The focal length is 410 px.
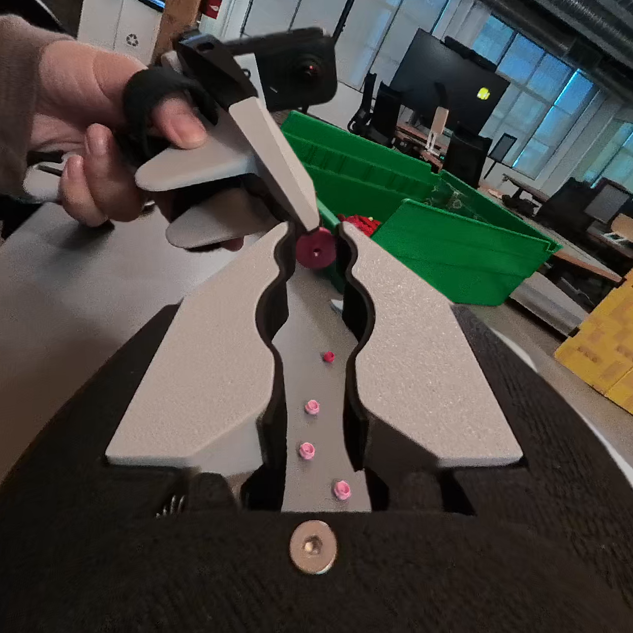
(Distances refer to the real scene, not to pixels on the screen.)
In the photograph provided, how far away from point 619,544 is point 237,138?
16.0 centimetres

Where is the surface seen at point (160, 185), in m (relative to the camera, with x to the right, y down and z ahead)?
(-0.061, -0.053, 0.152)

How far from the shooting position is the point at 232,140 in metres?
0.159

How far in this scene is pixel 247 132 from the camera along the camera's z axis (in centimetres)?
14.9

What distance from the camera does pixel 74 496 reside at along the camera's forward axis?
6.3 cm

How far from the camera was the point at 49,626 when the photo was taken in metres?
0.049

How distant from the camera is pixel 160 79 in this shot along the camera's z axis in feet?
0.549

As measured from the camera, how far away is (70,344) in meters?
0.201

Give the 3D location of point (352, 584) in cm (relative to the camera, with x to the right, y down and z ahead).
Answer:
(0.4, 3.0, 5.2)

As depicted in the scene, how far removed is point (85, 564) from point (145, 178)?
0.137 m

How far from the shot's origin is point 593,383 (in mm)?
441

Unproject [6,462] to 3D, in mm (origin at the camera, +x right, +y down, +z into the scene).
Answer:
(-110, 48, 153)

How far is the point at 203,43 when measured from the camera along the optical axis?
166 millimetres

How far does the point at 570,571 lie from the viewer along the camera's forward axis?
0.176 ft
